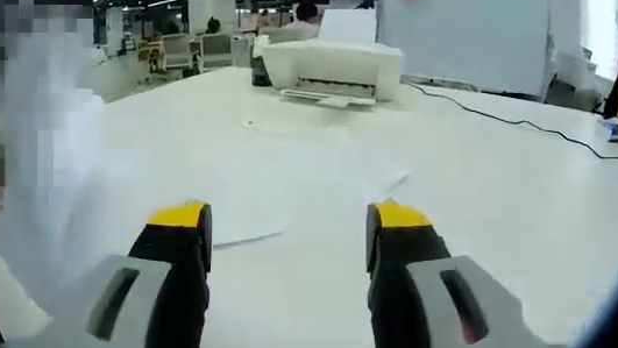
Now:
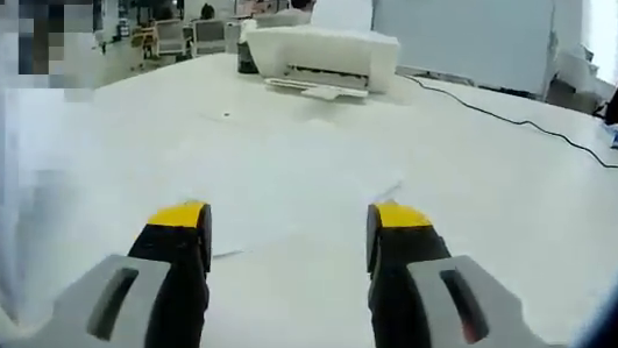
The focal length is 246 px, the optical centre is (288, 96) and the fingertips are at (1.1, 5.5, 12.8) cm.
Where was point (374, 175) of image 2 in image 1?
[378, 175]
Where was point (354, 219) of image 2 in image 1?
[356, 218]
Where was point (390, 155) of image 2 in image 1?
[397, 154]
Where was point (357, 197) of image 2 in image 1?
[359, 197]
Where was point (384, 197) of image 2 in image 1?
[385, 195]
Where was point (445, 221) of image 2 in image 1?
[448, 222]
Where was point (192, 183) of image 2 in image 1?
[207, 187]
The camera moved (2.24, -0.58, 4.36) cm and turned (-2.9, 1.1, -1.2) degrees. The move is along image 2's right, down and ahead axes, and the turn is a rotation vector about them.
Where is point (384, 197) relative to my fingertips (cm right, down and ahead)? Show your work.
Match in image 1: (385, 195)
Lens distortion: too large to triangulate
Depth by eye ~ 25.9 cm
Right of the camera ~ 11.5 cm
Down from the camera ~ 12.0 cm
Offset = (right, down, depth) - fingertips = (11.5, 12.0, 25.9) - (1.1, 5.5, 12.8) = (10.4, 6.5, 13.1) cm
Would the fingertips close on that exact spot? no
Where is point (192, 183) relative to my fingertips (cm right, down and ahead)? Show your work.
Match in image 1: (207, 187)
Lens distortion: too large to triangulate
Depth by eye ~ 27.4 cm
Right of the camera ~ -11.8 cm
Down from the camera ~ 10.7 cm
Offset = (right, down, depth) - fingertips = (-11.8, 10.7, 27.4) - (1.1, 5.5, 12.8) = (-12.9, 5.2, 14.6) cm
Would the fingertips close on that exact spot? no
